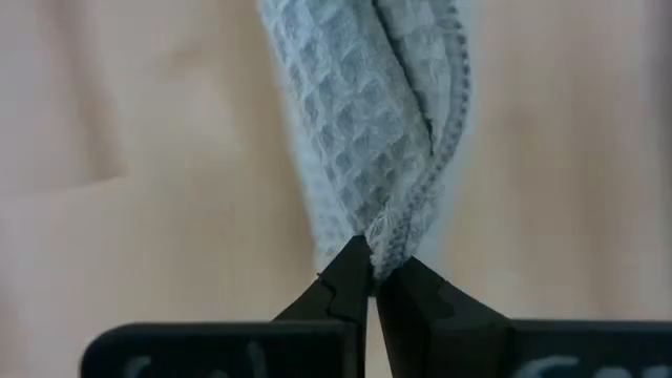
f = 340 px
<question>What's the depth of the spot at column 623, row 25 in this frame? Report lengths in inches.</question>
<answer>Depth: 8.0 inches.</answer>
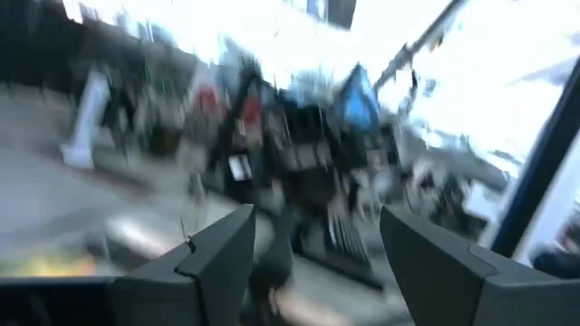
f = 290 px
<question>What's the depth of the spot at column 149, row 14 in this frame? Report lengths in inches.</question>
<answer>Depth: 131.7 inches.</answer>
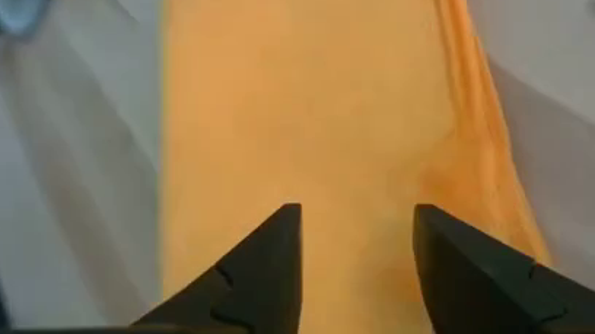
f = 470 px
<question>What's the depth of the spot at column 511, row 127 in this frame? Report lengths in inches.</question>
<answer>Depth: 5.9 inches.</answer>
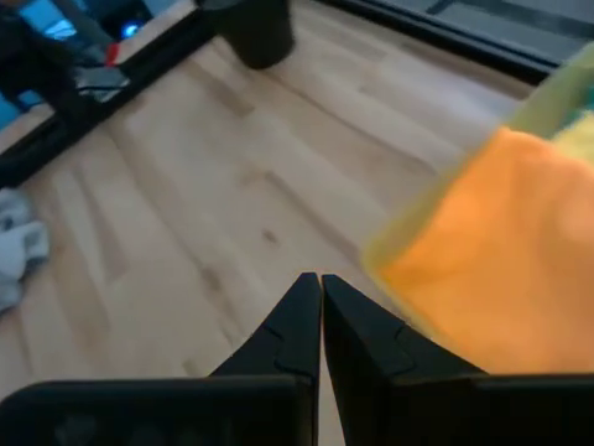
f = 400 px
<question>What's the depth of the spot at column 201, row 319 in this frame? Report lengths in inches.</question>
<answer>Depth: 14.0 inches.</answer>
